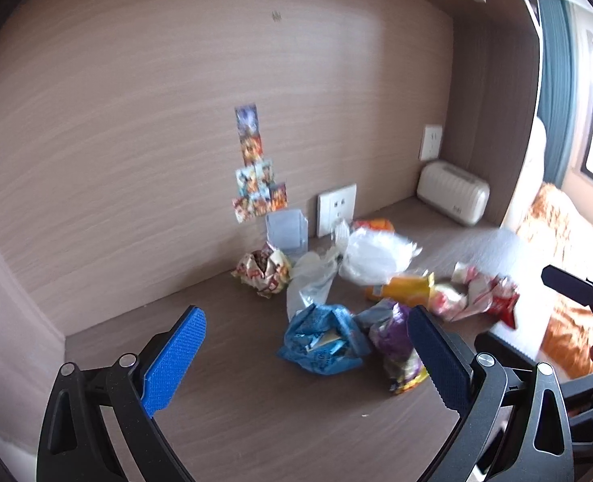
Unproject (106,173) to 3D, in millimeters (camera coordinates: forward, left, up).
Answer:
(215, 219, 77)

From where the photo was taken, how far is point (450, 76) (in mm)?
419

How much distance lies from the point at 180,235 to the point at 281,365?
214 millimetres

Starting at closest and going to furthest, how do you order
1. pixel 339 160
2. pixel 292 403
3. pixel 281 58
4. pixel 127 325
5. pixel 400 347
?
pixel 400 347, pixel 292 403, pixel 281 58, pixel 127 325, pixel 339 160

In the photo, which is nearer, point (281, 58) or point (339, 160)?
point (281, 58)

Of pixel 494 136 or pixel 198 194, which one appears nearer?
pixel 198 194

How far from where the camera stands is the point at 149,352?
72 millimetres

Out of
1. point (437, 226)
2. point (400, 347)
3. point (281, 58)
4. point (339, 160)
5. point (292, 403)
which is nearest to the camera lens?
point (400, 347)

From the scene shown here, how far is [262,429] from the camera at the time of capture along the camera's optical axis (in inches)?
7.94

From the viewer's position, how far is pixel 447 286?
0.344 metres

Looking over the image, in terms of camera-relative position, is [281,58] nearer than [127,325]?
Yes

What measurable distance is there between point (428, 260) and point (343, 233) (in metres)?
0.193

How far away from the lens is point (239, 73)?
239mm

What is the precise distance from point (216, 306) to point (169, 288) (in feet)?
0.281

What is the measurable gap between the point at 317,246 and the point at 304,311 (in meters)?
0.211

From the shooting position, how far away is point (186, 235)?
0.320 meters

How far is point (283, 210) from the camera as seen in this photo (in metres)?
0.382

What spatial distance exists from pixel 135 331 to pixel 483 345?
399 mm

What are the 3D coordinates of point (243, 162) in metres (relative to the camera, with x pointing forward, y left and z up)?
(0.310, 0.070, 0.103)

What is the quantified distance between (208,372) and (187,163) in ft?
0.829

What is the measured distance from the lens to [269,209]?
0.375 m

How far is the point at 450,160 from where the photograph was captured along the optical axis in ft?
1.748

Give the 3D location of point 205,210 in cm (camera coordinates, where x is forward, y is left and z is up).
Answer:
(31.7, 12.3, 4.1)
